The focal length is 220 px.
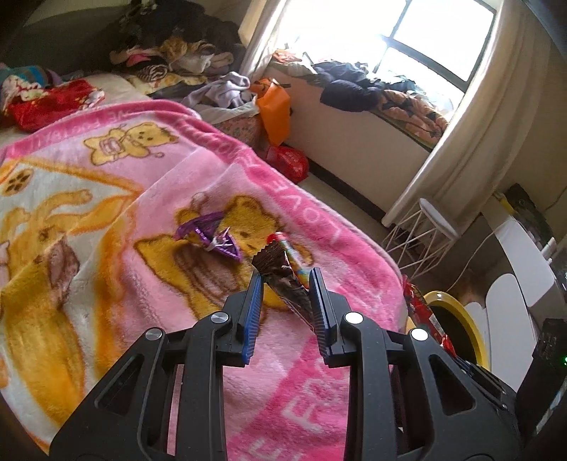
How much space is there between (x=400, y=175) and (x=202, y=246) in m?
1.418

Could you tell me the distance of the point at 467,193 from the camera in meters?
0.986

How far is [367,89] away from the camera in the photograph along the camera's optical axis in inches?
44.36

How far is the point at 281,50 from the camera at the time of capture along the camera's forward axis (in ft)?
4.661

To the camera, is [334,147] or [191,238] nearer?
[191,238]

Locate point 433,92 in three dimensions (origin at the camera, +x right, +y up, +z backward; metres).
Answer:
(1.082, 0.958, -1.068)

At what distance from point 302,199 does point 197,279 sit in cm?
24.0

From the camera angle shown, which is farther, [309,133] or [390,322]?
[309,133]

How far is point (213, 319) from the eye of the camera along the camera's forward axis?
0.243ft

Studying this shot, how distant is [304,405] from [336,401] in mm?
40

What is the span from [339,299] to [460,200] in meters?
1.455

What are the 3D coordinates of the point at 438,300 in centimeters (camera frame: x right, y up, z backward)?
(28.7, -13.8, -31.3)

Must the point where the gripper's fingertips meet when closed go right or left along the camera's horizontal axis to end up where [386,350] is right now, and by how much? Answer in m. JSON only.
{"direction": "right", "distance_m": 0.036}

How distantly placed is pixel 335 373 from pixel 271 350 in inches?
2.99

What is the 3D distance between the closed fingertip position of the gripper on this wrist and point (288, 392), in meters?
0.124

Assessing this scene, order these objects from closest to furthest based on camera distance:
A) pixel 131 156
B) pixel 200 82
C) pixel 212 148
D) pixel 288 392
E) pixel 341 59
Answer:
1. pixel 288 392
2. pixel 131 156
3. pixel 212 148
4. pixel 200 82
5. pixel 341 59

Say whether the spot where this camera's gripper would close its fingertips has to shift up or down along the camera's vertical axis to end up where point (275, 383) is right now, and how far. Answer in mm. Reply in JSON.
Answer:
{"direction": "down", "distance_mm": 111}

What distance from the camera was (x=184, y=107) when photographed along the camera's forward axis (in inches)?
21.14

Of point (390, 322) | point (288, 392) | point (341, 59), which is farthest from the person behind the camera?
point (341, 59)

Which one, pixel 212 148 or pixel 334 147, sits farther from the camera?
pixel 334 147

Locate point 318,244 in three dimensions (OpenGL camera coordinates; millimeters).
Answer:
(55, -28, -340)

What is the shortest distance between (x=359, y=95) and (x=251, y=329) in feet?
4.841

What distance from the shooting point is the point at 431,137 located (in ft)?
3.479

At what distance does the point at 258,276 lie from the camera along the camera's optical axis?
11.3 centimetres

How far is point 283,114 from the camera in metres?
1.342

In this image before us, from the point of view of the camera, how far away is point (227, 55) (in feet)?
4.152

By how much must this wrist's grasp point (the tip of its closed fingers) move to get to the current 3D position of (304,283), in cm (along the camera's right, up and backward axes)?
(1.3, 0.2, 0.8)
